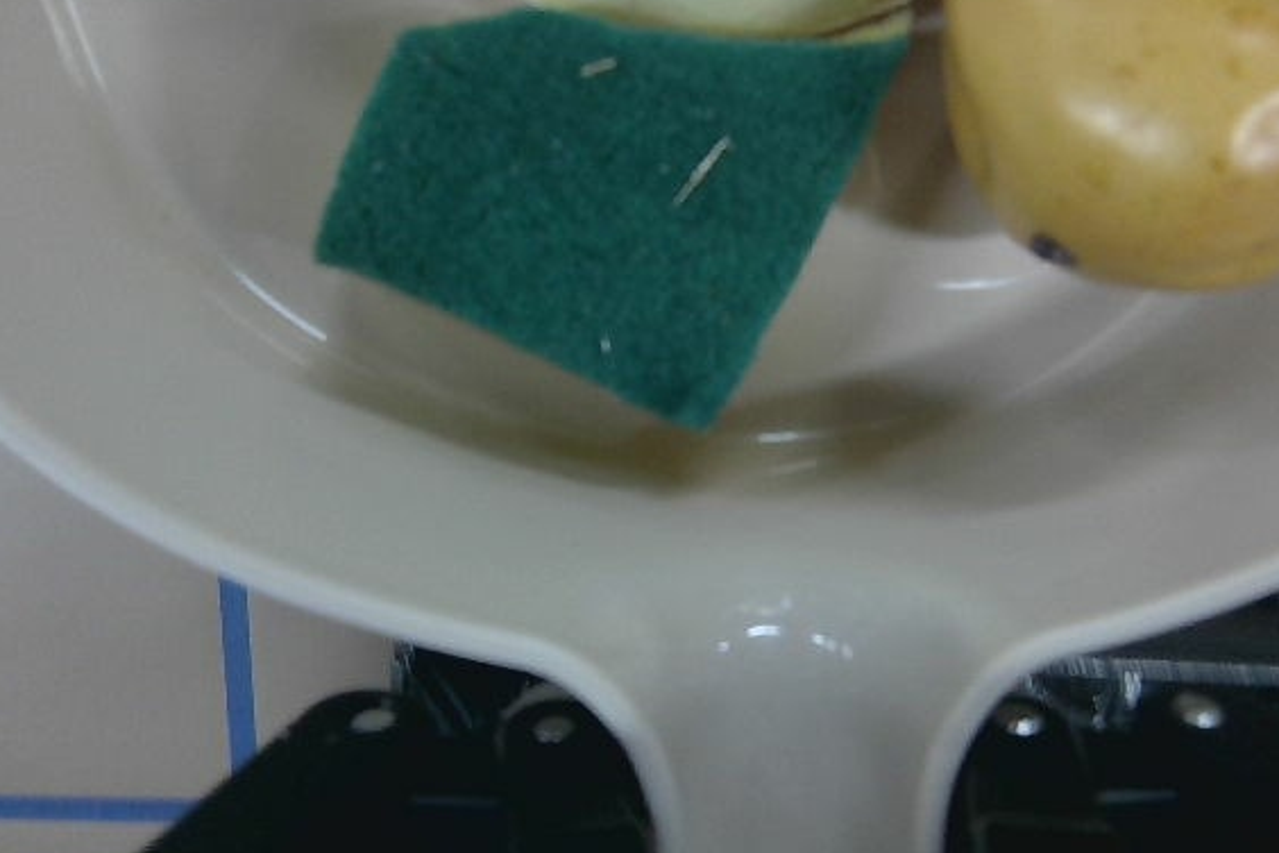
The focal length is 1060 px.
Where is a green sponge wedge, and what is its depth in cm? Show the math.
Pixel: (604, 191)
Edge pixels: (393, 52), (810, 242)
Span in pixels = √((810 − 393)² + (242 − 52)²) = 458 px
Physical span ≈ 6.4 cm
Depth = focal length × physical span ÷ span in pixels = 1060 × 6.4 ÷ 458 = 14.8 cm
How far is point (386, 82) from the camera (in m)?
0.15
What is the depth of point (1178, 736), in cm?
10.3
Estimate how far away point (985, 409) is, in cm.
16.9
